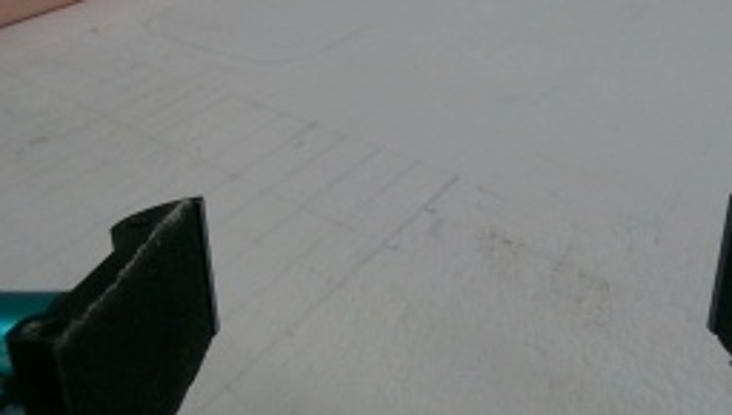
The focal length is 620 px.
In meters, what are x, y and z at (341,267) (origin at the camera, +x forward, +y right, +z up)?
(0.208, -0.008, -0.020)

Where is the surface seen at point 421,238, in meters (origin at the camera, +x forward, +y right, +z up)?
(0.215, 0.020, -0.011)

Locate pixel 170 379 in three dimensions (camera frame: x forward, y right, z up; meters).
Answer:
(0.086, -0.027, -0.023)

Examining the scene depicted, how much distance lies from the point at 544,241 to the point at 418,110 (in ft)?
0.340

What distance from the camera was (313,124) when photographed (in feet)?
0.934

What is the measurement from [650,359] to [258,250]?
0.424ft

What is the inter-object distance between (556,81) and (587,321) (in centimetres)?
15.4

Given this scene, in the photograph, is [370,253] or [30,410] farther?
[370,253]

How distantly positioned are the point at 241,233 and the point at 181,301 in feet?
0.453

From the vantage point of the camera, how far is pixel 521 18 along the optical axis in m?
0.363

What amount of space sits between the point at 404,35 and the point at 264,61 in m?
0.081

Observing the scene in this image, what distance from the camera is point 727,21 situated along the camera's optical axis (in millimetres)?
335

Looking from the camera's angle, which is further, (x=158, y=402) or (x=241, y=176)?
(x=241, y=176)

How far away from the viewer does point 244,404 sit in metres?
0.168

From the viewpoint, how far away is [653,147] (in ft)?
0.805

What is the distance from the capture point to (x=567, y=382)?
0.163 metres

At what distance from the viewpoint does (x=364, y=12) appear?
1.291 feet

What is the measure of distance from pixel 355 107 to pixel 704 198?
154mm

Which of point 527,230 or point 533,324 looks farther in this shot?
point 527,230

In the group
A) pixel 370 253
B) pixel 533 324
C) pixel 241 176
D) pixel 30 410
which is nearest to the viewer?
pixel 30 410

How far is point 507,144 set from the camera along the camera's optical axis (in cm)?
25.7

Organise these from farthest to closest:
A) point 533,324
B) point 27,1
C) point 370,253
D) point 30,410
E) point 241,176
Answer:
1. point 27,1
2. point 241,176
3. point 370,253
4. point 533,324
5. point 30,410

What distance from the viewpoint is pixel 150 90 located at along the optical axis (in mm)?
330
